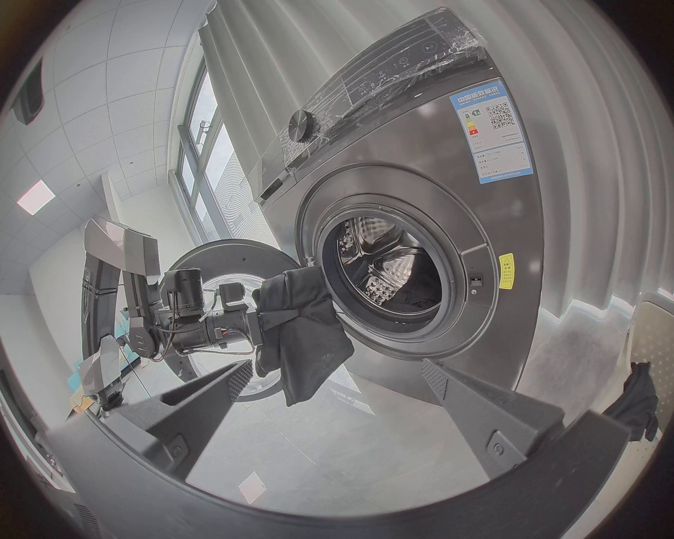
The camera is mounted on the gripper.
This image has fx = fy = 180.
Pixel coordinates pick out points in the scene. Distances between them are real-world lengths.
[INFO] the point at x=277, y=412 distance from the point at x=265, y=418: 67 mm.
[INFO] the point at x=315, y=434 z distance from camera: 501 mm.
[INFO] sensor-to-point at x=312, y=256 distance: 474 mm.
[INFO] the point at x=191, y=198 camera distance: 2758 mm.
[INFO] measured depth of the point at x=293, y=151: 309 mm.
